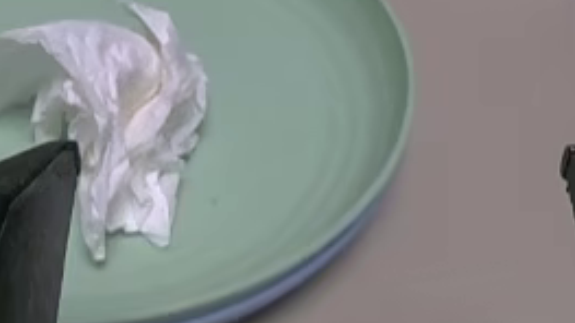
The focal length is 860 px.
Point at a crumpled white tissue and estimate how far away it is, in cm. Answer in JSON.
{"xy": [101, 108], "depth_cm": 20.2}
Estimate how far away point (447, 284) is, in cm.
22.7
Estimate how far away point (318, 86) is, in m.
0.26
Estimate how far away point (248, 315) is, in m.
0.22
